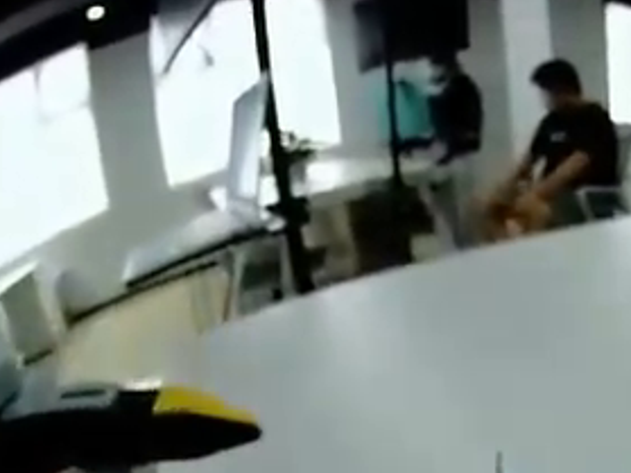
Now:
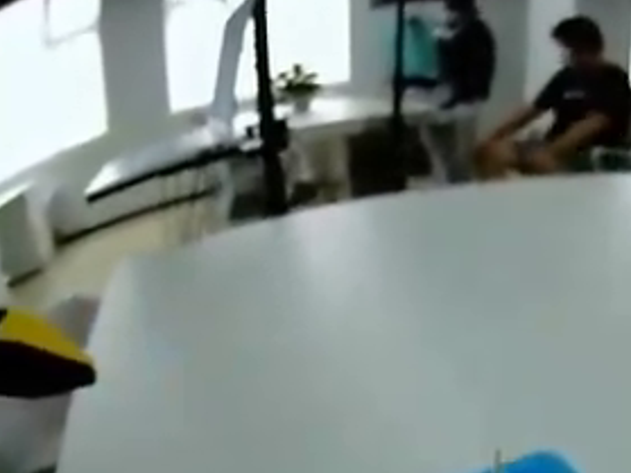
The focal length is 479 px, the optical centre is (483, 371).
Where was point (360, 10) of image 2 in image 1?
[347, 73]
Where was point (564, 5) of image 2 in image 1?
[539, 47]
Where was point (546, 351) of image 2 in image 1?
[583, 399]
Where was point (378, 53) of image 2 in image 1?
[372, 115]
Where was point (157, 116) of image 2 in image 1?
[155, 190]
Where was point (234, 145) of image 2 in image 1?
[261, 226]
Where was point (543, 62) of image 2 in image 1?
[526, 107]
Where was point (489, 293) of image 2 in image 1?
[525, 352]
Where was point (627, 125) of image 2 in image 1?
[615, 161]
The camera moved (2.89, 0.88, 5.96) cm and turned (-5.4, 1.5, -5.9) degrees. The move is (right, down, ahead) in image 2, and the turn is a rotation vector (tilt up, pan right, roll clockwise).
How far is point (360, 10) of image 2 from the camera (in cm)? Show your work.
In image 1: (347, 73)
Lens distortion: too large to triangulate
Estimated depth: about 295.1 cm
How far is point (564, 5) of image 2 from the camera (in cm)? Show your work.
In image 1: (539, 47)
Lens distortion: too large to triangulate
Estimated depth: about 276.3 cm
